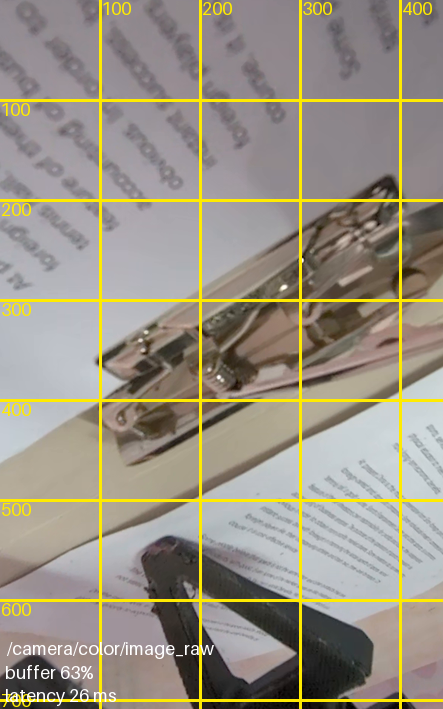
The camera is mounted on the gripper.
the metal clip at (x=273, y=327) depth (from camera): 11cm
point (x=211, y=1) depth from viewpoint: 6cm
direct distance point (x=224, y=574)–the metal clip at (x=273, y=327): 11cm
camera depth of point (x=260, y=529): 18cm
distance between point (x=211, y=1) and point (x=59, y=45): 2cm
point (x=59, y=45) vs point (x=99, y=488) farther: point (x=99, y=488)
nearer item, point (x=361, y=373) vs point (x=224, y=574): point (x=361, y=373)
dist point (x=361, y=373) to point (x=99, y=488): 7cm
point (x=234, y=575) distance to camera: 18cm
